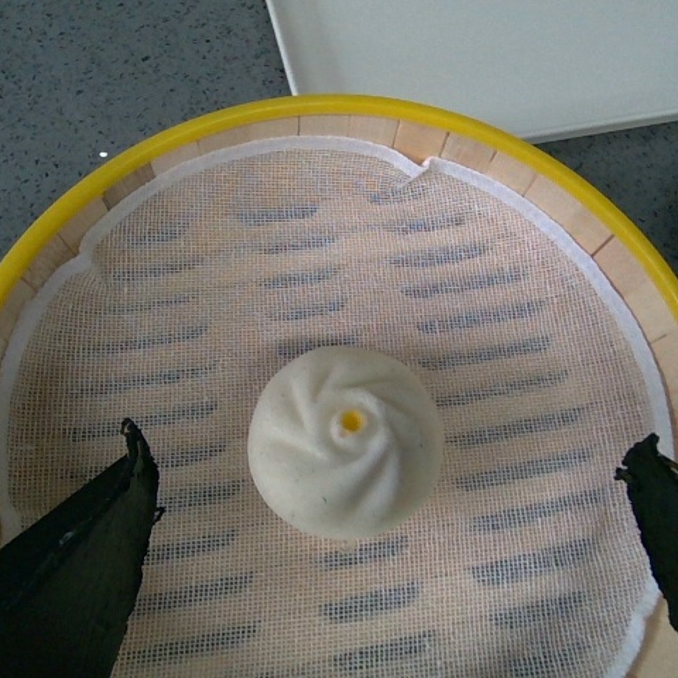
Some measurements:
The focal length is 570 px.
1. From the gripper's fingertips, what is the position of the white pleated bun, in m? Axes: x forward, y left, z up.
0.042, 0.007, -0.003
